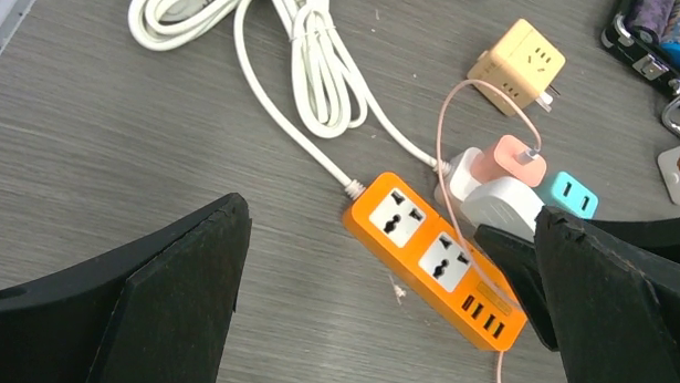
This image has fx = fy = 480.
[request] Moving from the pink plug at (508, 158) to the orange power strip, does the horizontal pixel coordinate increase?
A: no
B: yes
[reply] A: no
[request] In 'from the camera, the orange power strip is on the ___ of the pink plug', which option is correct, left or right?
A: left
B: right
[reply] A: left
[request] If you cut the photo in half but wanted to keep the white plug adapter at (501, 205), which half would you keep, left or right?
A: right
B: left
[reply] A: right
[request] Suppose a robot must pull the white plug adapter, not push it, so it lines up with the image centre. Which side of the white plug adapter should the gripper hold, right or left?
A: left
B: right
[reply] A: left
